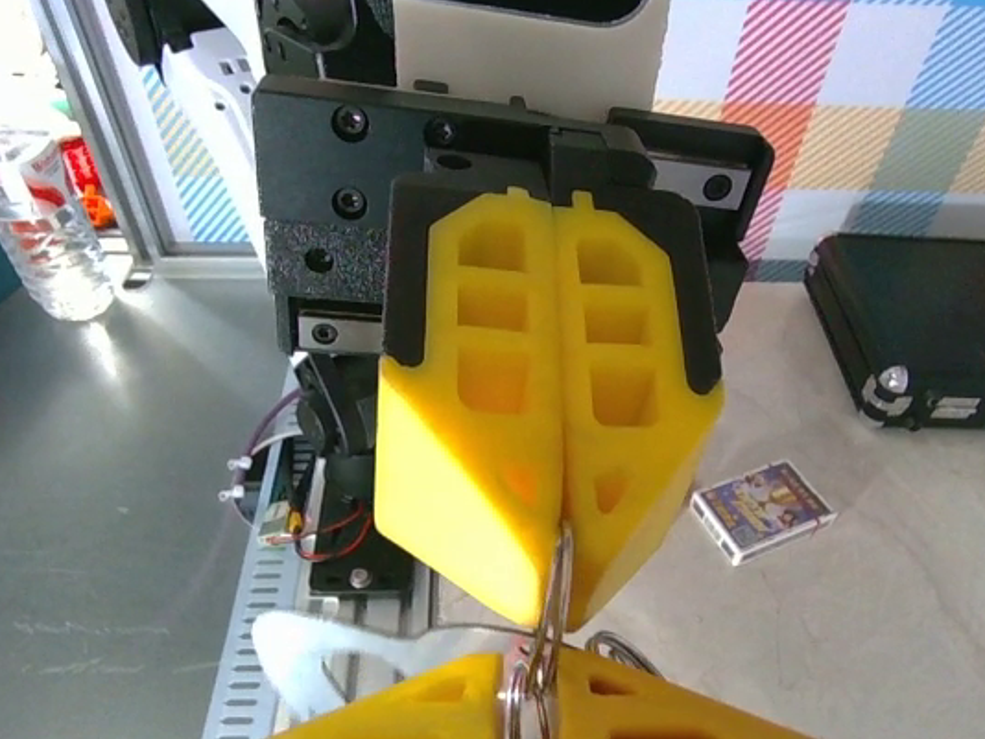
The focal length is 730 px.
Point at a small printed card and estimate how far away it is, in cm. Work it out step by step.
Pixel: (766, 509)
Edges: (748, 474), (778, 544)
Size in pixels = √((778 − 748)² + (544 − 474)²) = 76 px
Actual size ≈ 5.8 cm
Distance = focal length × actual size / size in pixels = 730 × 5.8 / 76 = 55.7 cm
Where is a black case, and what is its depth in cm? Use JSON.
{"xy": [954, 334], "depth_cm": 60.2}
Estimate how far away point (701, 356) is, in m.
0.108
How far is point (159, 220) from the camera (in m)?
0.722
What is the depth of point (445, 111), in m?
0.129
